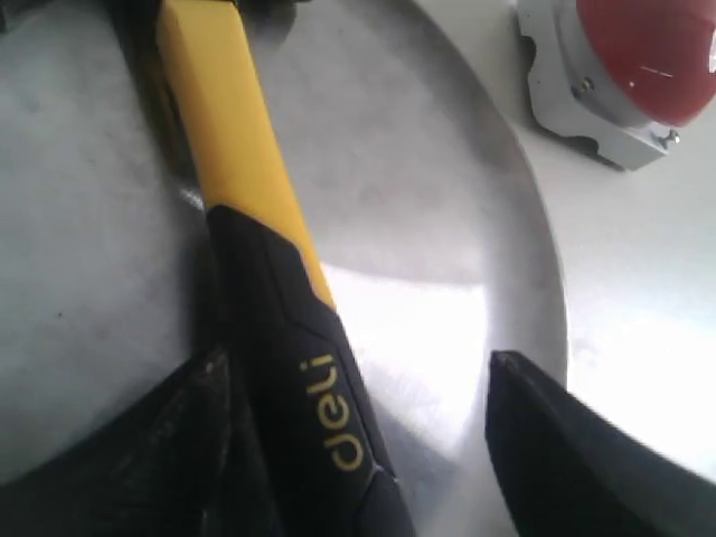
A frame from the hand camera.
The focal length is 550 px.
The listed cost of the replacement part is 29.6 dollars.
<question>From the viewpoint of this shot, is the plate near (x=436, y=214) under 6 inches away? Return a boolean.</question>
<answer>false</answer>
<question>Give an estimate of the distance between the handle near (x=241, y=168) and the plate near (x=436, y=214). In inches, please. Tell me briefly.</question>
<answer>roughly 3.5 inches</answer>
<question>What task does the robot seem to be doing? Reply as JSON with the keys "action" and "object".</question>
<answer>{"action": "picking up or placing", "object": "yellow and black tool"}</answer>
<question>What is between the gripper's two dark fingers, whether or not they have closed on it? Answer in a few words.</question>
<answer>a black and yellow handle</answer>
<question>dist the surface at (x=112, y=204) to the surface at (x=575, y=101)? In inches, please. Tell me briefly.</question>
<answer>Best guess: 7.5 inches.</answer>
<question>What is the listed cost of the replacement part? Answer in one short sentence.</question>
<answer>The replacement part costs 29.6 dollars.</answer>
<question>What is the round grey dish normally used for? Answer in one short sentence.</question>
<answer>It is normally used to hold food or other items.</answer>
